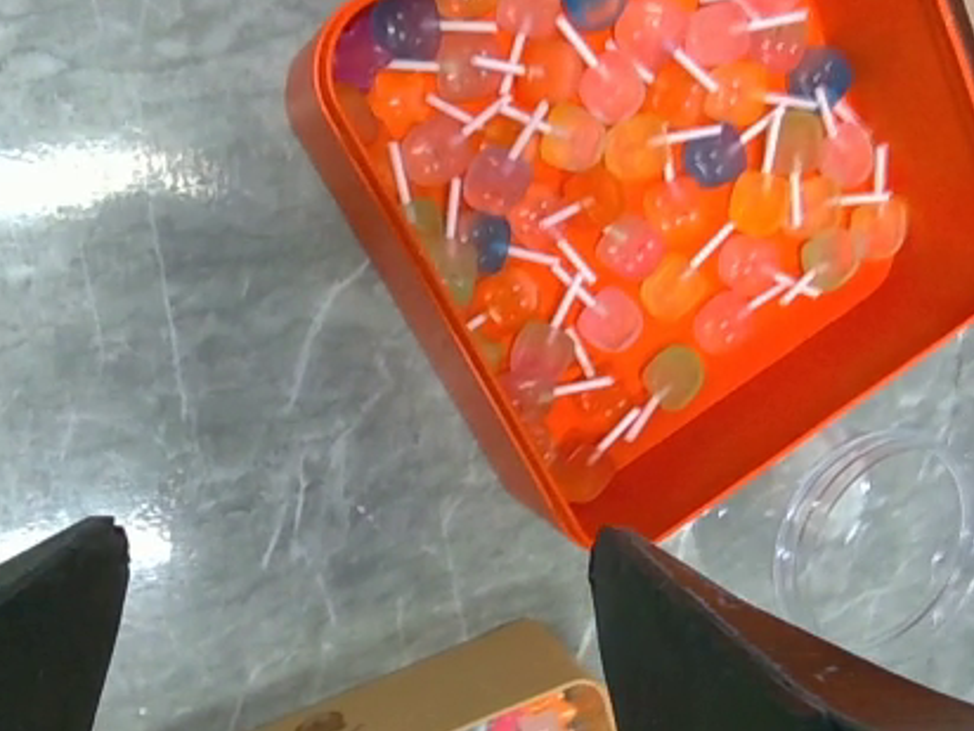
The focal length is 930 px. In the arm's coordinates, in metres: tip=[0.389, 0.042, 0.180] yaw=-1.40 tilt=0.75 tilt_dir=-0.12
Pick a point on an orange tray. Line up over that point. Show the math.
Orange tray: pixel (315, 98)
Going straight down, the gripper lands at: (254, 403)
Error right in the picture ≈ 0.013 m
Error up in the picture ≈ 0.090 m
Picture right, in the arm's axes = (cos(yaw), sin(yaw)) = (cos(-1.40), sin(-1.40)) = (0.170, -0.985)
Picture up, in the arm's axes = (-sin(yaw), cos(yaw)) = (0.985, 0.170)
Move = error right × picture right + error up × picture up = 0.013 × (0.170, -0.985) + 0.090 × (0.985, 0.170) = (0.091, 0.002) m
Target = tip + move = (0.389, 0.042) + (0.091, 0.002) = (0.480, 0.044) m
Length of the move = √(0.091² + 0.002²) = 0.091 m
Lined up before moving (within 0.02 m)? 0.091 ≥ 0.02, so no
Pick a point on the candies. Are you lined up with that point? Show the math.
Candies: pixel (634, 169)
Going straight down, the gripper lands at: (254, 403)
Error right in the picture ≈ 0.130 m
Error up in the picture ≈ 0.080 m
Picture right, in the arm's axes = (cos(yaw), sin(yaw)) = (cos(-1.40), sin(-1.40)) = (0.170, -0.985)
Picture up, in the arm's axes = (-sin(yaw), cos(yaw)) = (0.985, 0.170)
Move = error right × picture right + error up × picture up = 0.130 × (0.170, -0.985) + 0.080 × (0.985, 0.170) = (0.101, -0.114) m
Target = tip + move = (0.389, 0.042) + (0.101, -0.114) = (0.490, -0.072) m
Length of the move = √(0.101² + (-0.114)²) = 0.152 m
Lined up (within 0.02 m)? 0.152 ≥ 0.02, so no
